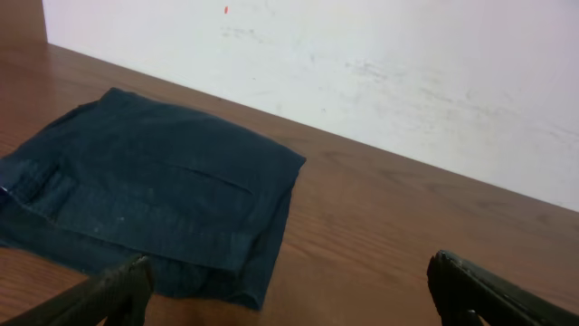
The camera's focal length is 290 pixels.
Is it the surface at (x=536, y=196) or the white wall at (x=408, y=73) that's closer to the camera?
the white wall at (x=408, y=73)
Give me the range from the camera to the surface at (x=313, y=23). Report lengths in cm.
~51.3cm
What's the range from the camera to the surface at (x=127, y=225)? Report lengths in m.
~0.248m
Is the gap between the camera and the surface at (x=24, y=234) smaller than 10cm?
no
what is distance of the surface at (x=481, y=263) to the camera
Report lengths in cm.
~40.0cm
